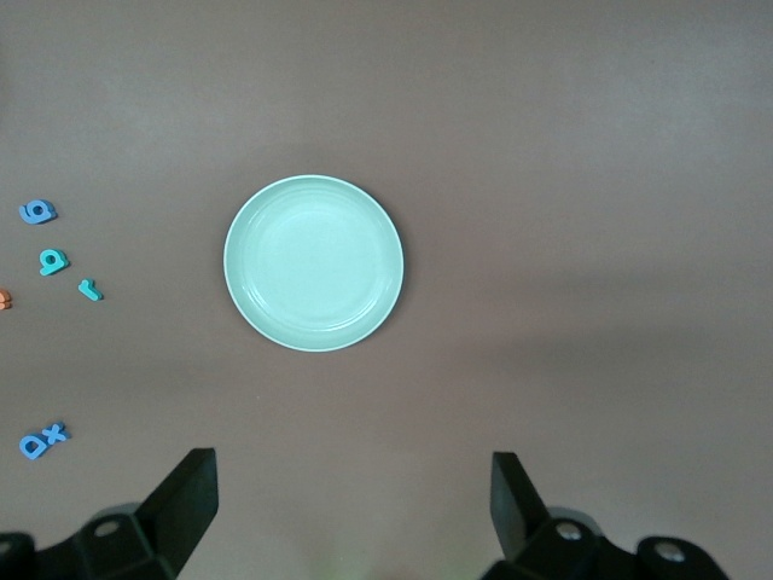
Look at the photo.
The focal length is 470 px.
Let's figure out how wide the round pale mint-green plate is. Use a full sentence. The round pale mint-green plate measures 0.198 m across.
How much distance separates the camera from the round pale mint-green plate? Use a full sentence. The picture puts the round pale mint-green plate at a depth of 0.534 m.
